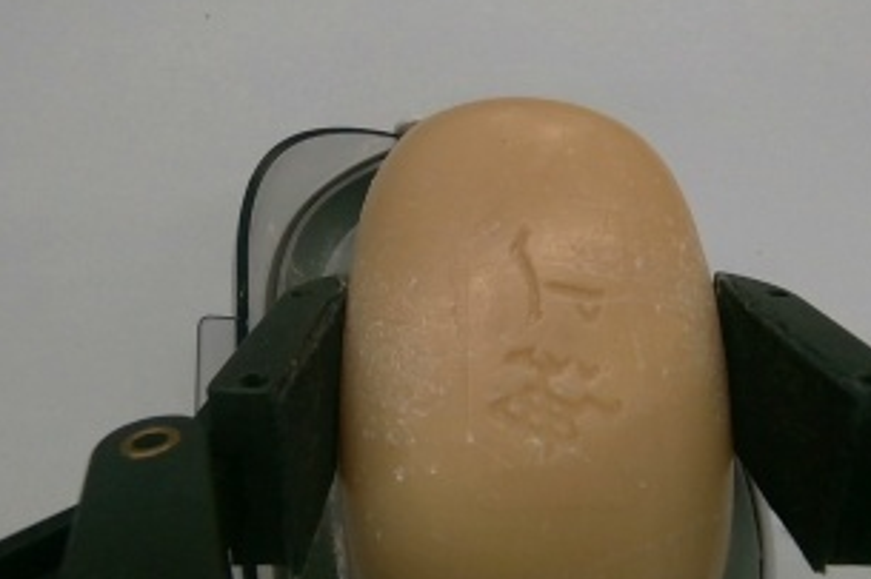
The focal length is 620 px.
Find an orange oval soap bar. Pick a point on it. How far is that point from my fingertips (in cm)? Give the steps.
Where the fingertips would meet: pixel (518, 323), depth ≈ 11.4 cm
Orange oval soap bar: pixel (535, 420), depth ≈ 7.4 cm
Ahead = object depth - fingertip depth = 7.4 - 11.4 = -4.0 cm
Right of the fingertips ≈ -0.1 cm
Down from the fingertips ≈ 0.9 cm
Distance = √(ahead² + right² + down²) = √((-4.0)² + (-0.1)² + 0.9²) = 4.1 cm
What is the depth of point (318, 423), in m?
0.08
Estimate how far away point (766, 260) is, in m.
0.18
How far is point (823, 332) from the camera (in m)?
0.08
